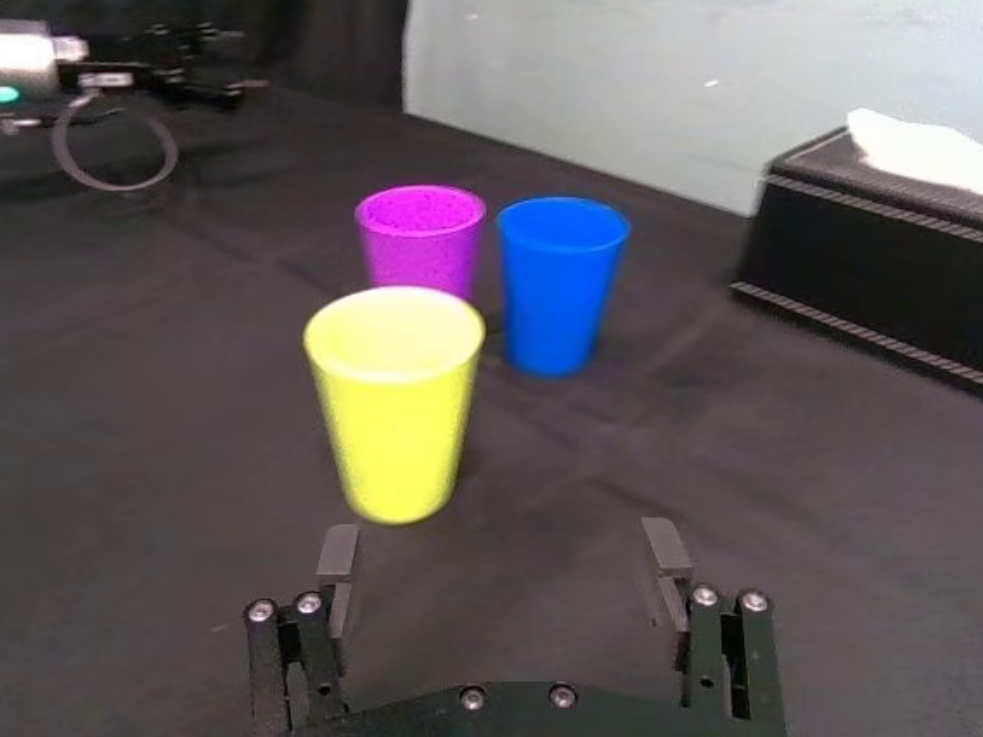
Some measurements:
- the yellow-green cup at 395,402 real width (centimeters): 5.8
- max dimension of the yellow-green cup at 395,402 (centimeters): 9.5
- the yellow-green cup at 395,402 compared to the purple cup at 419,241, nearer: yellow-green cup
